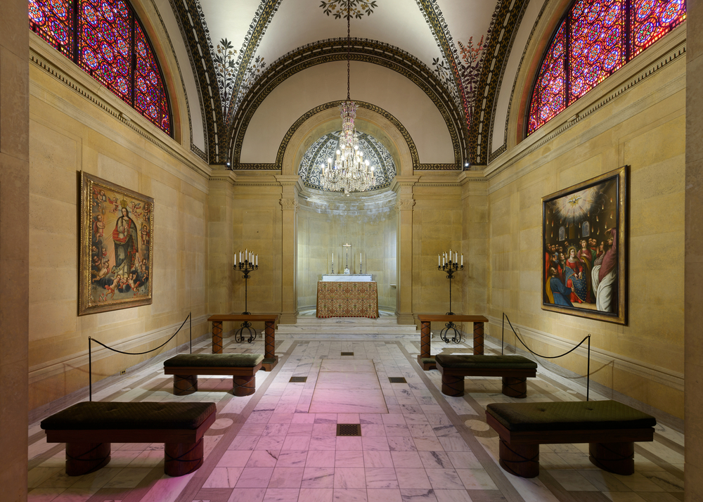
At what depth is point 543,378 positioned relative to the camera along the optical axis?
5.96 metres

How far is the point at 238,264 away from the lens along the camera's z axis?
10.0 meters

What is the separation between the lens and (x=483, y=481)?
3088 mm

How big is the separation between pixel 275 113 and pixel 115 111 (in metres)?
5.36

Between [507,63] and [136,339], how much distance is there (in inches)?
415

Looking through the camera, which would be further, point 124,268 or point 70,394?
point 124,268

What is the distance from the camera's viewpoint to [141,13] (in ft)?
22.1

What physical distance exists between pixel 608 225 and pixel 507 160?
3860 millimetres

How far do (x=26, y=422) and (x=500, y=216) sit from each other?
30.1 feet

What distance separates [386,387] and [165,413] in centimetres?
337

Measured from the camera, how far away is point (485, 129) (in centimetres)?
962

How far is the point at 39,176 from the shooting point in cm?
427

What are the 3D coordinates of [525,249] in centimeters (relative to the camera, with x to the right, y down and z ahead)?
(387, -2, 731)

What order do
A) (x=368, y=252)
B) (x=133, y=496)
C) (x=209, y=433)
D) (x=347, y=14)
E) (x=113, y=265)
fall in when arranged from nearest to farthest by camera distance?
(x=133, y=496)
(x=209, y=433)
(x=113, y=265)
(x=347, y=14)
(x=368, y=252)

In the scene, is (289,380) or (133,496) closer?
(133,496)

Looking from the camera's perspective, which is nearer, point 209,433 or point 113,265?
point 209,433

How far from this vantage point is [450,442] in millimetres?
3781

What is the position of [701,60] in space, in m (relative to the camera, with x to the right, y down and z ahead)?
(2.27, -1.24, 2.13)

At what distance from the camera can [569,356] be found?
19.2 ft

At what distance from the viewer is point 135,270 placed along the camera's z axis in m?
6.09

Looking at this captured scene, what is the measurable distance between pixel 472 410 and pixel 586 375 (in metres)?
2.30

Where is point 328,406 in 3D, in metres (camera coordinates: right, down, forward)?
(-0.33, 2.26, 4.78)

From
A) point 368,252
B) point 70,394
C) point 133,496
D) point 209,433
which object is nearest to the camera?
point 133,496
